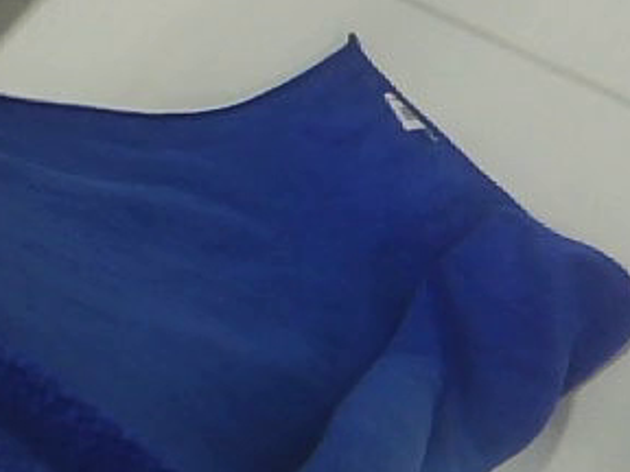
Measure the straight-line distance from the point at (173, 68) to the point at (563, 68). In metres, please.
0.215 metres
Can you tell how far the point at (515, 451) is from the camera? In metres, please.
0.515 metres
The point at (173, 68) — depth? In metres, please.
0.637 metres
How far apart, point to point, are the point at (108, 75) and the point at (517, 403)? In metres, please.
0.301 metres
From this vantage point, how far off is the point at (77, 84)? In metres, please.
0.638 metres
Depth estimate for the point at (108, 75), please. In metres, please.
0.638 metres
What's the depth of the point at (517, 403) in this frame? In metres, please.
0.509 metres
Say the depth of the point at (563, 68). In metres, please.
0.616 metres
